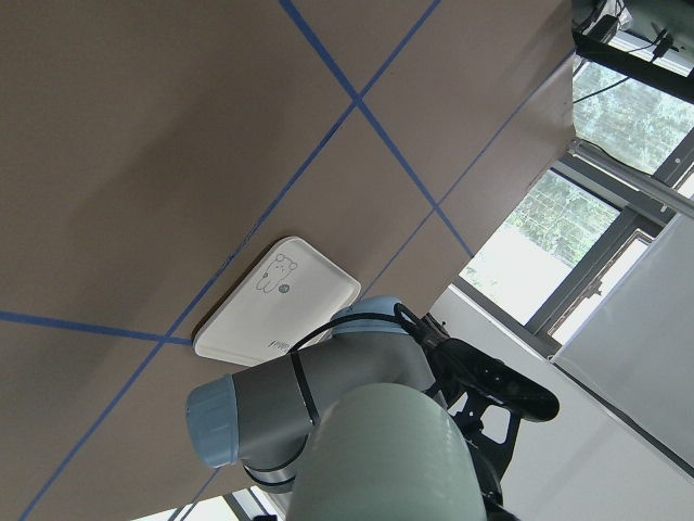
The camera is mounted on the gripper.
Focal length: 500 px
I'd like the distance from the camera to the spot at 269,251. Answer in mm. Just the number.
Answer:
692
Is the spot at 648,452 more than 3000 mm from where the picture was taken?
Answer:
No.
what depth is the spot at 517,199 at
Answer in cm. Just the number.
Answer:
127.8
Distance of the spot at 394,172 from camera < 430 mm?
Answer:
No.
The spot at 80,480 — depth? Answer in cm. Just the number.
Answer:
72.3
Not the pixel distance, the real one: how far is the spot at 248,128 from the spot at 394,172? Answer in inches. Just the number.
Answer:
12.3
